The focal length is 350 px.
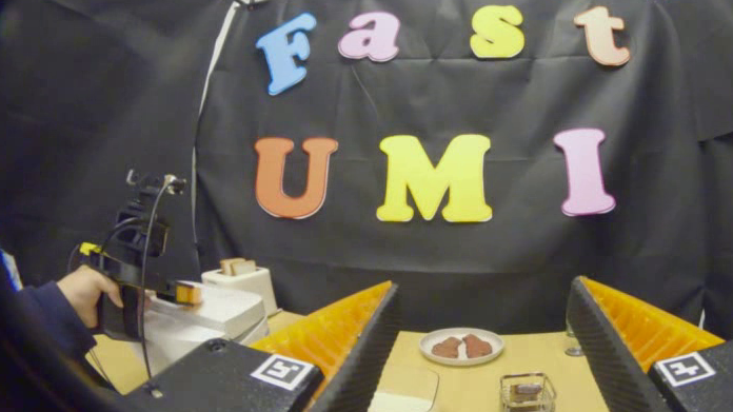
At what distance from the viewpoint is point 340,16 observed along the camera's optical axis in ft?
3.844

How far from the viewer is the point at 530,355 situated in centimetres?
67.4

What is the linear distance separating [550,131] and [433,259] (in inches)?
23.72

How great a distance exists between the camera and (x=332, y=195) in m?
1.140

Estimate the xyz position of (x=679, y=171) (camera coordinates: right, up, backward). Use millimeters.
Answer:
(974, 84, -730)

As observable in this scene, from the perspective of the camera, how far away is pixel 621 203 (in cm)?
84.1

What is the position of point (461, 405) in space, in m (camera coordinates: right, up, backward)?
(0.128, -0.421, -0.506)

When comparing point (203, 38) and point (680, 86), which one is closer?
point (680, 86)

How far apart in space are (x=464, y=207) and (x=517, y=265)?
26.5cm

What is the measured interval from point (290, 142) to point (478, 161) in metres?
0.665

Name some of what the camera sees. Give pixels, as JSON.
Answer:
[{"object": "wire chopstick holder", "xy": [528, 403]}, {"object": "rice container", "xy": [402, 408]}]

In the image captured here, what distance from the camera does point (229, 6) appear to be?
1.223m

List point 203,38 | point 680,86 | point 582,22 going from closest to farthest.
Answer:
point 680,86 → point 582,22 → point 203,38

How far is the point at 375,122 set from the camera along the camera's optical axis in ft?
3.682

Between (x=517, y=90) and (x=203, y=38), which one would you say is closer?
(x=517, y=90)

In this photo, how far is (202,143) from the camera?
1.231 metres

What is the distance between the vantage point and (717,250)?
62.1 cm

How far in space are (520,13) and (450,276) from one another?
1108 mm
